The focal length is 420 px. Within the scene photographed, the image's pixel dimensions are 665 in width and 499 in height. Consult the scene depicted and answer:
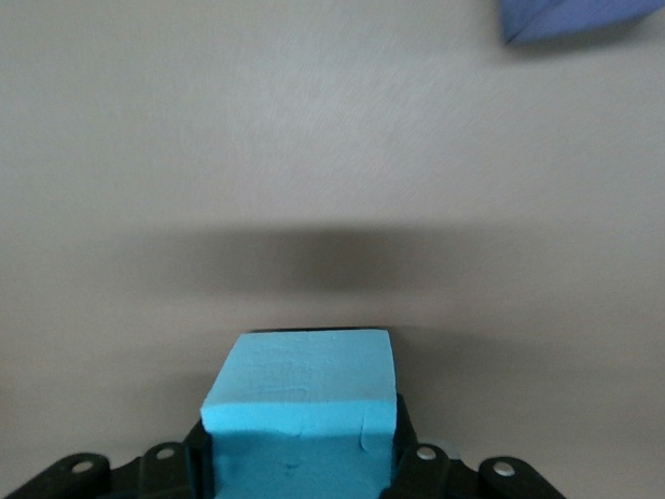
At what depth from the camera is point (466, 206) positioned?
174 mm

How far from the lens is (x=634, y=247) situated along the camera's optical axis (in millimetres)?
175

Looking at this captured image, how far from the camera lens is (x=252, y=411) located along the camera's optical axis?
124mm

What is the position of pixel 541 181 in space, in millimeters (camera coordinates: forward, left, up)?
(171, -86, 28)

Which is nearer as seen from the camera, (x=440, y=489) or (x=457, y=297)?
(x=440, y=489)

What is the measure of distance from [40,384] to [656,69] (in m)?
0.297

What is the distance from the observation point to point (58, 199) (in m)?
0.178

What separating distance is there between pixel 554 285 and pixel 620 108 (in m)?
0.075

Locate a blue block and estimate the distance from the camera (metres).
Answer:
(300,415), 0.124 metres

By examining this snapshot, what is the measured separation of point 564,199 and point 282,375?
13.3 centimetres

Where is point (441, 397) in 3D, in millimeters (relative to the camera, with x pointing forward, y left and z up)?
(189, -50, -68)

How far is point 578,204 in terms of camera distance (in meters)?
0.172

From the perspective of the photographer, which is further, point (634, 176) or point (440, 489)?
point (634, 176)

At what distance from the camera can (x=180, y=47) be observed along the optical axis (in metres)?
0.166

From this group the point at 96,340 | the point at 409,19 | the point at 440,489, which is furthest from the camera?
the point at 96,340

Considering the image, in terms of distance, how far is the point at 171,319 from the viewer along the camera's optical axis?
18.6cm

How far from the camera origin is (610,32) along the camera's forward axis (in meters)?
0.160

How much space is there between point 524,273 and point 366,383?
9.0cm
